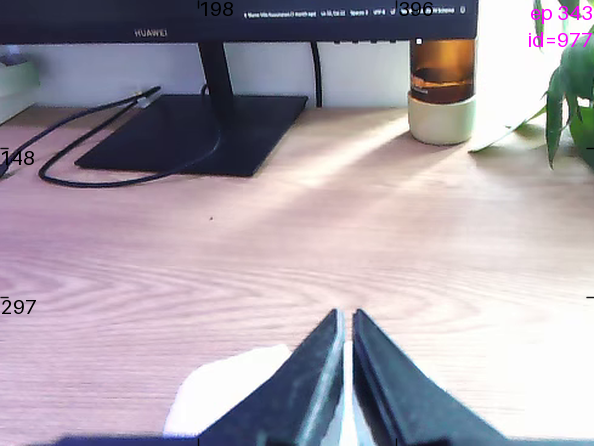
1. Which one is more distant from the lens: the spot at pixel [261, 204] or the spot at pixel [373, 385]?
The spot at pixel [261, 204] lies farther out.
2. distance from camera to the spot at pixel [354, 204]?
The depth is 42.6cm.
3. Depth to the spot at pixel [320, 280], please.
Roughly 35.2cm.
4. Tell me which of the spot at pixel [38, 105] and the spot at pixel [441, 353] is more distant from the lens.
That would be the spot at pixel [38, 105].
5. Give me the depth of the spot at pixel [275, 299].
Estimated at 34.2cm.
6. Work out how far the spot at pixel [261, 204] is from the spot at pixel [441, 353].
The distance is about 20.4cm.
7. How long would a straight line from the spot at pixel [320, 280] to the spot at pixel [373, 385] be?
Somewhere around 25.8cm.
